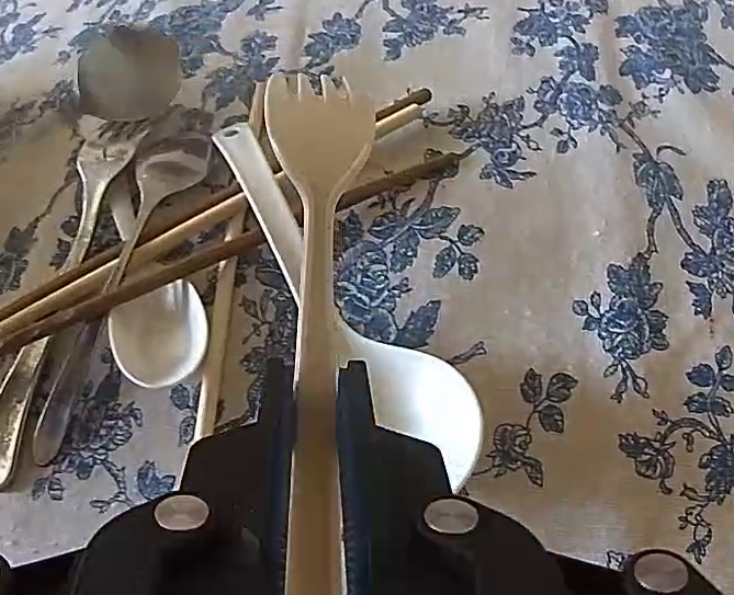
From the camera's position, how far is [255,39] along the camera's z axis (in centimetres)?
29.7

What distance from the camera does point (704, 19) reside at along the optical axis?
0.27 metres

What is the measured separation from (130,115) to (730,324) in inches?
9.56

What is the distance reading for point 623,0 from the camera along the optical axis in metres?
0.28

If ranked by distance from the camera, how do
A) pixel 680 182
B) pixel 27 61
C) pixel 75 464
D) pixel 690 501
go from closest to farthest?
1. pixel 690 501
2. pixel 75 464
3. pixel 680 182
4. pixel 27 61

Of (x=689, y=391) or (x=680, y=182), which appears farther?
(x=680, y=182)

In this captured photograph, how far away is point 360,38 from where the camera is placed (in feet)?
0.94

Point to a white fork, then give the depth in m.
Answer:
(316,245), 0.160 m

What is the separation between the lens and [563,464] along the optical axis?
7.22 inches

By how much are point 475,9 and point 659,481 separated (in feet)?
0.72

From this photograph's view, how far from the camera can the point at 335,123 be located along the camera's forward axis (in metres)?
0.18

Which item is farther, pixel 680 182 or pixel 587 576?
pixel 680 182

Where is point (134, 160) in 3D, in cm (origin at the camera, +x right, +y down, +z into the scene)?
(-9.1, -5.3, 25.1)

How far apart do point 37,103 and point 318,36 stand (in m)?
0.14

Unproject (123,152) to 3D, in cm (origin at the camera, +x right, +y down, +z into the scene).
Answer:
(-9.7, -5.7, 25.4)

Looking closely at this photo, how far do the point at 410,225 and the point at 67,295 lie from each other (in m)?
0.13

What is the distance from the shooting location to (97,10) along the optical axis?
33.4cm

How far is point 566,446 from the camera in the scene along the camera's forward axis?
0.19 metres
